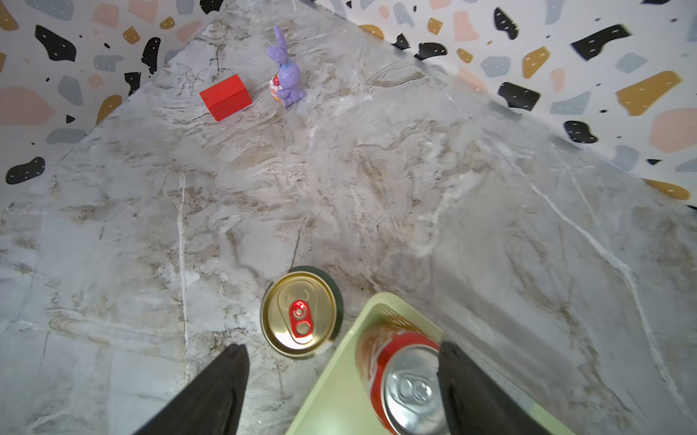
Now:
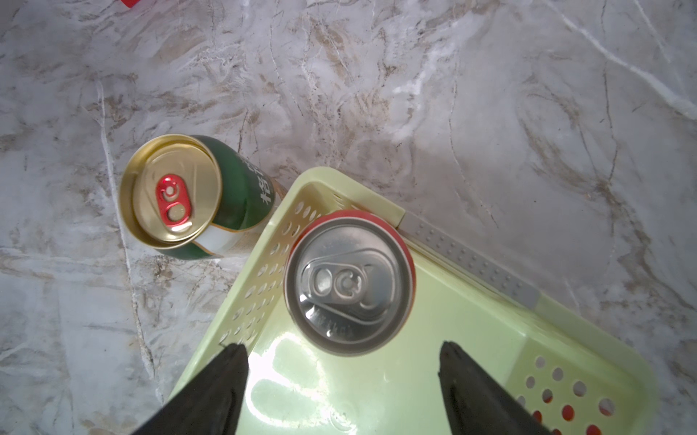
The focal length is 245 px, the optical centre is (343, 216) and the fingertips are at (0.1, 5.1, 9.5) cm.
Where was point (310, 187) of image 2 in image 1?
[378, 307]
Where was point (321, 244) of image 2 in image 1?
[401, 360]
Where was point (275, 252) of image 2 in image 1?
[349, 353]
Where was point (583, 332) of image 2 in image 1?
[555, 427]
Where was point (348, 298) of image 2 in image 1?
[421, 402]
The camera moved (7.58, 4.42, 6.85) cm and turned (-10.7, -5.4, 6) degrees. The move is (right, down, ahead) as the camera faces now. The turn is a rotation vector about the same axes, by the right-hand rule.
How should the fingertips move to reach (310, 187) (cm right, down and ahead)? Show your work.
In image 1: (378, 307)
Lens distortion: small
With the camera's turn undone = (378, 307) rotated by (10.7, 5.4, -6) degrees = (406, 254)
Shift in x = 406 - 310 = 96 px
Pixels from centre = 406 - 343 = 63 px
Depth = (focal length · move right - pixels from centre · move ahead) / shift = (245 · 7.58 - 63 · 6.85) / 96 = (1857.1 - 431.55) / 96 = 1425.55 / 96 = 14.8 cm
Right of the camera ≈ -2.0 cm
Down from the camera ≈ -1.6 cm
Offset = (right, down, depth) - fingertips = (-2.0, -1.6, 14.8) - (0.1, 5.1, 9.5) = (-2.1, -6.7, 5.3) cm
If I closed now, would that point be between the fingertips? no
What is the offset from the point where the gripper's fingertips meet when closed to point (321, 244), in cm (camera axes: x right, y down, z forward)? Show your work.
In image 1: (401, 360)
Lens distortion: small
With the camera's turn undone = (401, 360) rotated by (10.7, 5.4, -6) degrees = (432, 300)
Shift in x = 432 - 321 = 111 px
Pixels from centre = 432 - 343 = 89 px
Depth = (focal length · move right - pixels from centre · move ahead) / shift = (245 · 7.58 - 89 · 6.85) / 111 = (1857.1 - 609.65) / 111 = 1247.45 / 111 = 11.2 cm
Right of the camera = (x - centre x) · depth / focal length = (321 - 343) · 11.2 / 245 = -1.0 cm
Down from the camera = (y - centre y) · depth / focal length = (244 - 216) · 11.2 / 245 = 1.3 cm
Offset = (right, down, depth) - fingertips = (-1.0, 1.3, 11.2) - (0.1, 5.1, 9.5) = (-1.1, -3.8, 1.7) cm
If I closed now, would that point be between the fingertips? no
